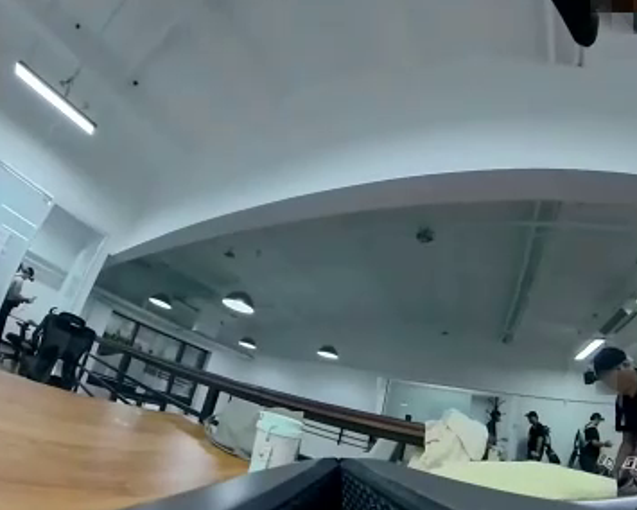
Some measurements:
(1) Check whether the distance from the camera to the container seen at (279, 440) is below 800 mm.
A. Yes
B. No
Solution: A
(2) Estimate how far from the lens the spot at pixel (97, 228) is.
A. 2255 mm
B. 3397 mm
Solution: B
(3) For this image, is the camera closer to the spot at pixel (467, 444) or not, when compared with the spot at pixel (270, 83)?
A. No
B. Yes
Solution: B
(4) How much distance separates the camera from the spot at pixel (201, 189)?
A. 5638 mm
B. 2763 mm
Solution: B
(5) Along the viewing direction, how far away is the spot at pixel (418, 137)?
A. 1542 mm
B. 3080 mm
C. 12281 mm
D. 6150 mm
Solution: A
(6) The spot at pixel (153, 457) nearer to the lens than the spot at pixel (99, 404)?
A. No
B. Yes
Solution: B
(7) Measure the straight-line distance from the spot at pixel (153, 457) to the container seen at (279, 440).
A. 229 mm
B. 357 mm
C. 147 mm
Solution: B
